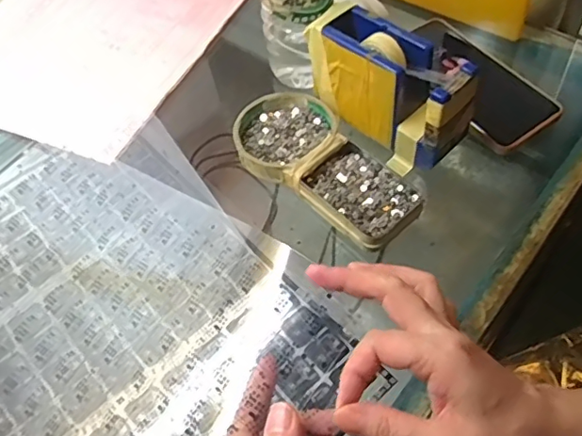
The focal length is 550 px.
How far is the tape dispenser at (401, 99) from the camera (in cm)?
43.4
